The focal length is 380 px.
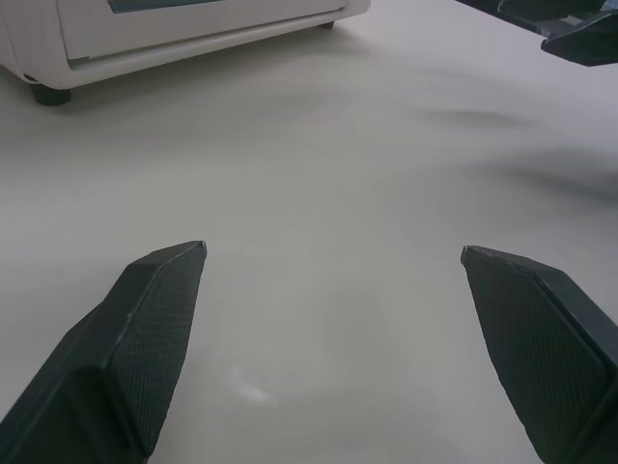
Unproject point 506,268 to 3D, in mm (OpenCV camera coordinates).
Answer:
(42, 7, 80)

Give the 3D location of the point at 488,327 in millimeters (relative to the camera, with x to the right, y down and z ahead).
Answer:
(40, 21, 85)

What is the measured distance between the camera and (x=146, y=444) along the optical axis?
0.065 meters

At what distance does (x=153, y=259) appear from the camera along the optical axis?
3.07 inches

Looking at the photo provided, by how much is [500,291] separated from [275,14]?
0.824 feet

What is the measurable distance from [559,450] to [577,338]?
0.019m

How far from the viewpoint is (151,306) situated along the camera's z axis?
6.7cm

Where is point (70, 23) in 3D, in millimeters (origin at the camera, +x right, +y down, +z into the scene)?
(-102, -91, 162)

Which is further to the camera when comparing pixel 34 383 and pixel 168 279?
pixel 168 279

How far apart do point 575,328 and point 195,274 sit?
0.256ft

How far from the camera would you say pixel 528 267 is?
7.7cm

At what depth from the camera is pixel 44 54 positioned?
164mm

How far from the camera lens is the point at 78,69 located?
0.582ft

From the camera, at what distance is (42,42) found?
160 mm

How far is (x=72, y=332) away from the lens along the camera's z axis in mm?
62

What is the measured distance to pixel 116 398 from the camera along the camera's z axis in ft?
0.190

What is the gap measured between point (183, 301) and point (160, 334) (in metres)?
0.014
